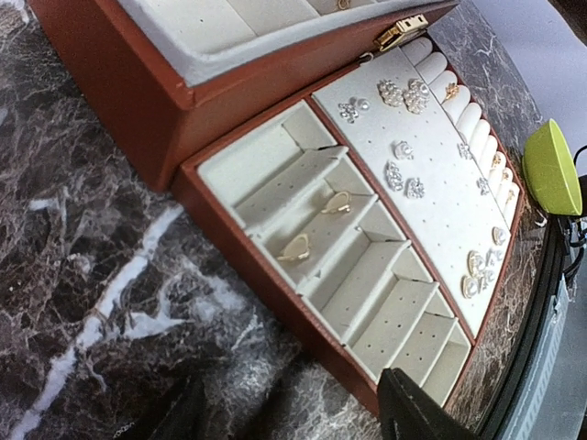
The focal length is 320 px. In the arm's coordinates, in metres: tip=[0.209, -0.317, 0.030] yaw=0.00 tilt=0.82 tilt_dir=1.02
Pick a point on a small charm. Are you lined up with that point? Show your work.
Small charm: at (390, 92)
Spot straight below the gripper: (268, 376)
Offset right in the picture ≈ 0.048 m
Offset up in the picture ≈ 0.121 m
Picture right, in the arm's axes = (cos(yaw), sin(yaw)) = (cos(0.00), sin(0.00)) = (1.000, 0.000)
Picture up, in the arm's axes = (-sin(yaw), cos(yaw)) = (0.000, 1.000)
Move = offset right × picture right + offset up × picture up = 0.048 × (1.000, 0.000) + 0.121 × (0.000, 1.000) = (0.048, 0.121) m
Target = tip + move = (0.209, -0.317) + (0.048, 0.121) = (0.257, -0.196) m
Length of the move = √(0.048² + 0.121²) = 0.130 m
Lined up (within 0.02 m)? 0.130 ≥ 0.02, so no
